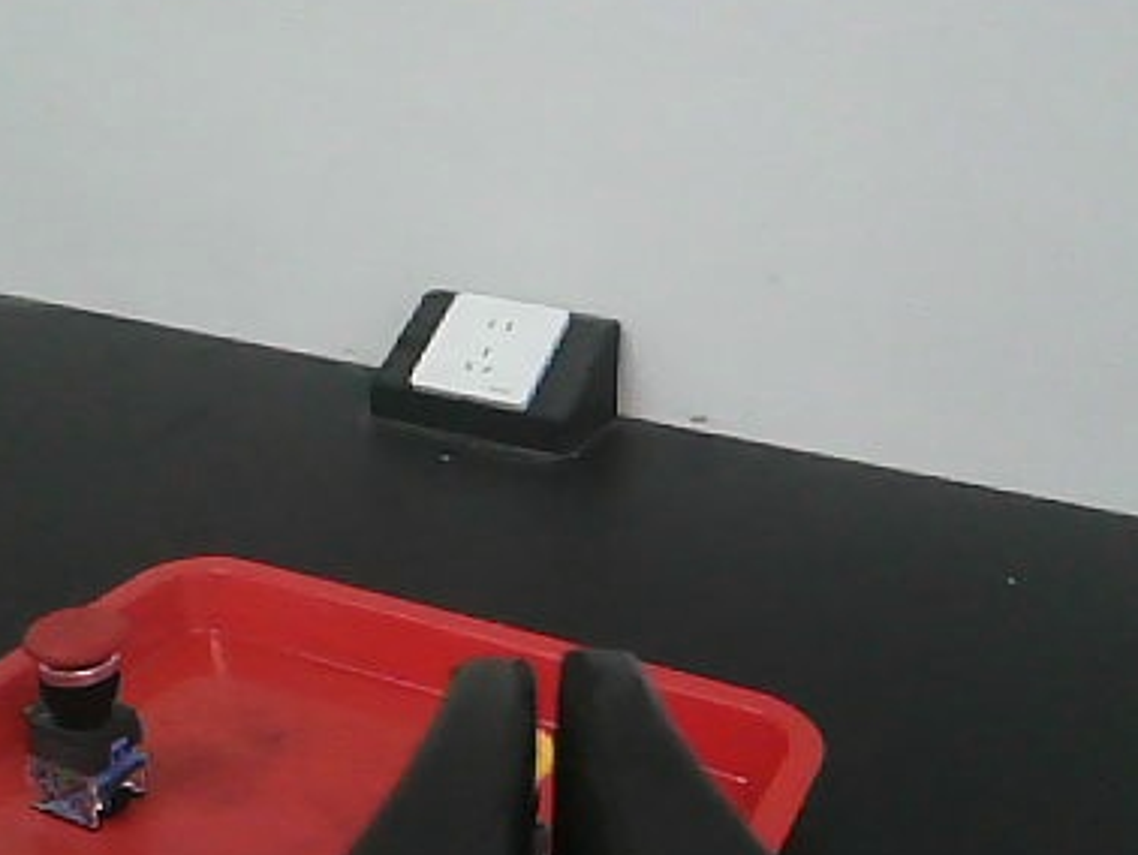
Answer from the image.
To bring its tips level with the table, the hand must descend 29.6cm.
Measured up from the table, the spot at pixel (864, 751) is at 0.0cm.
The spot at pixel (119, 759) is 3.1cm above the table.
